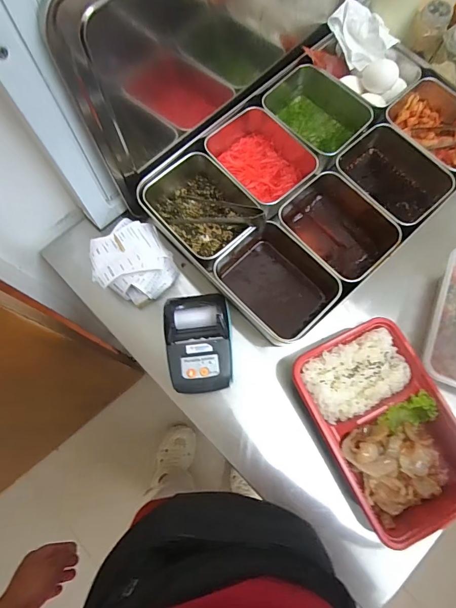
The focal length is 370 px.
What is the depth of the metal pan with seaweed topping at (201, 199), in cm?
49.7
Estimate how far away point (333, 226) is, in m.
0.462
